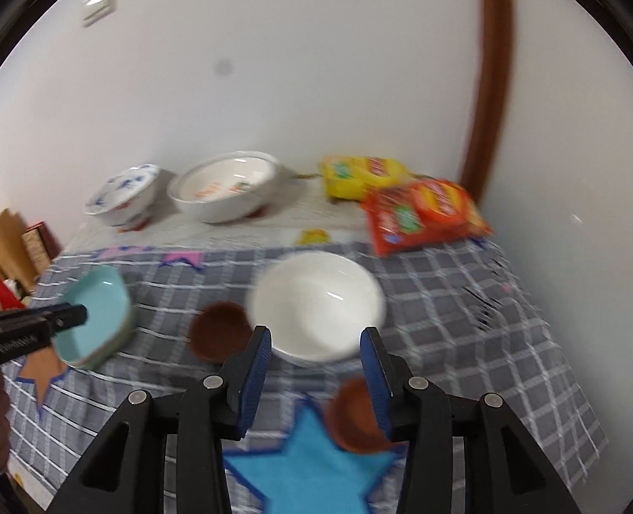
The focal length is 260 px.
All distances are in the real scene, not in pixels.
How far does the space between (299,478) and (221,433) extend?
0.174 metres

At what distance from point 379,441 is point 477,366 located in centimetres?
14.1

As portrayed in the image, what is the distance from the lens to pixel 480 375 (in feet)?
0.717

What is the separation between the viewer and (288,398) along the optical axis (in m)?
0.219

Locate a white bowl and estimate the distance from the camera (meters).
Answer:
(315, 301), 0.279 meters

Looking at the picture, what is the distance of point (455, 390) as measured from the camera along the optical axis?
0.211m

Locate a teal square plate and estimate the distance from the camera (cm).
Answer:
(96, 318), 26.0 cm

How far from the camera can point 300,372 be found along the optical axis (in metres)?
0.234

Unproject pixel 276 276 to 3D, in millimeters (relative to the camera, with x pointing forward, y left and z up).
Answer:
(268, 41, -20)

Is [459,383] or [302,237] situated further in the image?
[302,237]

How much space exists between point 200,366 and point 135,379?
8.5cm

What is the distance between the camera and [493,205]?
49.3 centimetres

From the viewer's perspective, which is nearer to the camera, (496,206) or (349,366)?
(349,366)

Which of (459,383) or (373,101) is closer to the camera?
(459,383)

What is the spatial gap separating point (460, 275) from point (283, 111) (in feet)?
1.409

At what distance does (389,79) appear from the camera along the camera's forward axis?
0.413m

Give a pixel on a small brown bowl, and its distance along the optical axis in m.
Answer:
[353, 419], 0.195 m

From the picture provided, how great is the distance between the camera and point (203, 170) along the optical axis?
0.470 meters

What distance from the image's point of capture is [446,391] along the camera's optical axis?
211mm

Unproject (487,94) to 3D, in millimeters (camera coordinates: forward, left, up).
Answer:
(379, -361, 351)

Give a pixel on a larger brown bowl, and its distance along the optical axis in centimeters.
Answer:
[220,332], 25.2 centimeters
